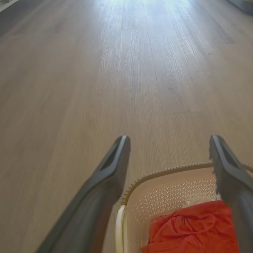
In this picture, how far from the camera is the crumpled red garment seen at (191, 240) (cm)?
40.8 centimetres.
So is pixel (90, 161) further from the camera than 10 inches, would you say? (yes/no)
Yes.
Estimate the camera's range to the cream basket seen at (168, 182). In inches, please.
17.0 inches.
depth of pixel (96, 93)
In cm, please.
89.6 centimetres.
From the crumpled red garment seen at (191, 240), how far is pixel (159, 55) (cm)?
90.2 centimetres.
